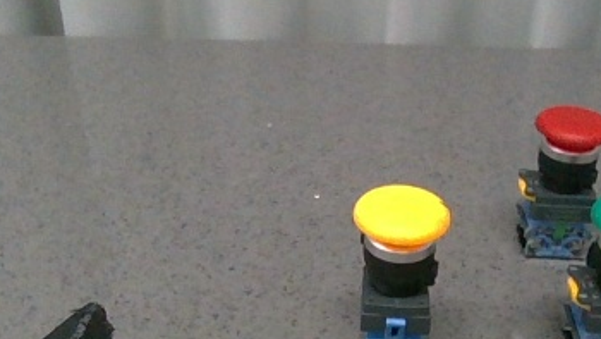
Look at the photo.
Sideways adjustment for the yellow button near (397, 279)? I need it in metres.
Just about 0.021 metres right.

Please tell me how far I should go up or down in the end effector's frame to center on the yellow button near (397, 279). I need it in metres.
Move 0.106 metres down.

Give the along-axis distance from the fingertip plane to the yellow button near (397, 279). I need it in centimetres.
About 13.9 centimetres along the axis.

